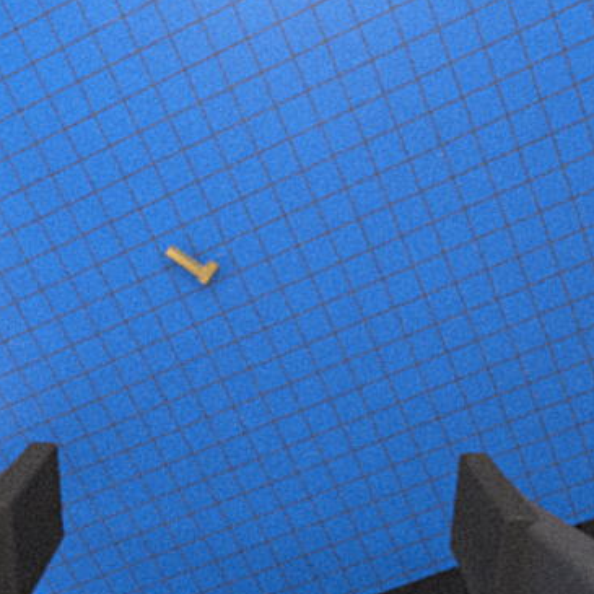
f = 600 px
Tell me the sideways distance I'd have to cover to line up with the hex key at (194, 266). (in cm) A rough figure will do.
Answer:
5 cm to the left
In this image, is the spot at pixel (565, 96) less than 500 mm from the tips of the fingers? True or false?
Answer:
true
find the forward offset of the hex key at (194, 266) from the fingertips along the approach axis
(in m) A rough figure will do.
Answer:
0.30 m
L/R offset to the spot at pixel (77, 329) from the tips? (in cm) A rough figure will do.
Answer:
14 cm to the left
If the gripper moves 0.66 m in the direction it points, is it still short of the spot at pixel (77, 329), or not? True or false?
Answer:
false
